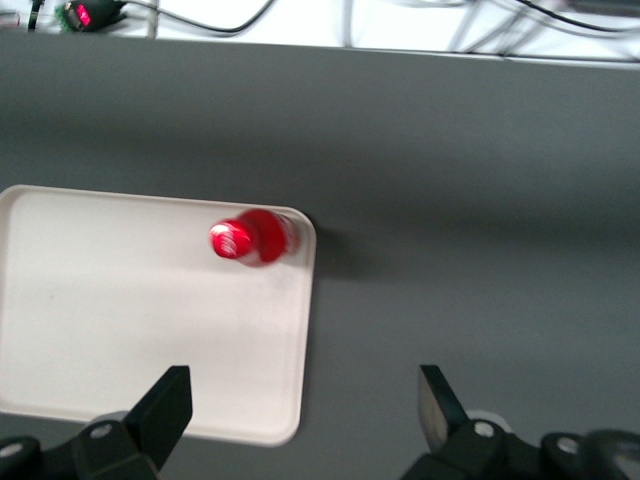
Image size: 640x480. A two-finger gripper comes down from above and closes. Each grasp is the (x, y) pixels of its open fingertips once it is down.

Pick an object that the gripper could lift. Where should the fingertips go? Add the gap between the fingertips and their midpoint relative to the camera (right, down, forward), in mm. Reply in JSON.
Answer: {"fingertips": [[252, 204], [253, 277]], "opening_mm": 59, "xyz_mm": [-58, 0, 310]}

